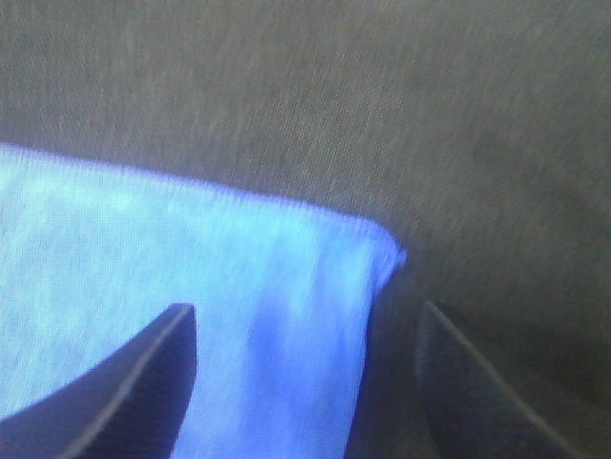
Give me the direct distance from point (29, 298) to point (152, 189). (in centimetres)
Just about 5 centimetres.

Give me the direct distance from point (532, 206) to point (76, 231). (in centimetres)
Just about 16 centimetres.

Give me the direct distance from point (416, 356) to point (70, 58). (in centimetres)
Just about 17 centimetres.

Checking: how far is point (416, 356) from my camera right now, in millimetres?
About 121 millimetres.

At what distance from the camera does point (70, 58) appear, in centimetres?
Roughly 19 centimetres from the viewpoint.

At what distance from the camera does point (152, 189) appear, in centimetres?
Approximately 17 centimetres.

